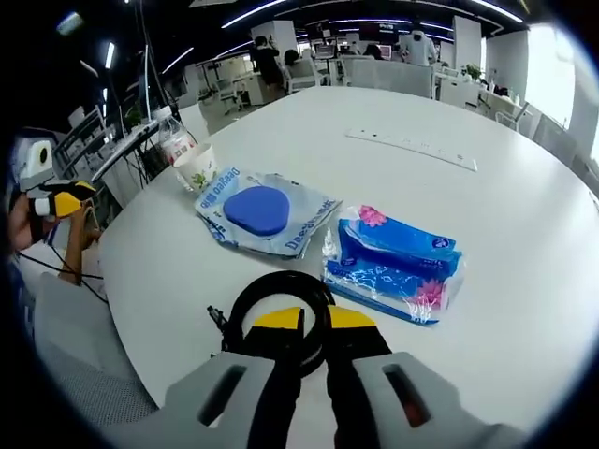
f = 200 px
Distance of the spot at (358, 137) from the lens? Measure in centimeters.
The depth is 39.4 centimeters.

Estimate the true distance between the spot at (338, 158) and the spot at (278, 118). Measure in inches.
Close to 13.2 inches.

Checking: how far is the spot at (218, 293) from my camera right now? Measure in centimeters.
It's about 19.5 centimeters away.

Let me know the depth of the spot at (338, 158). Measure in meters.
Its depth is about 0.343 meters.

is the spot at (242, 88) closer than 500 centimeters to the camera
yes

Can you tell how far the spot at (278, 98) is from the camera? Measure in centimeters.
The depth is 305.1 centimeters.

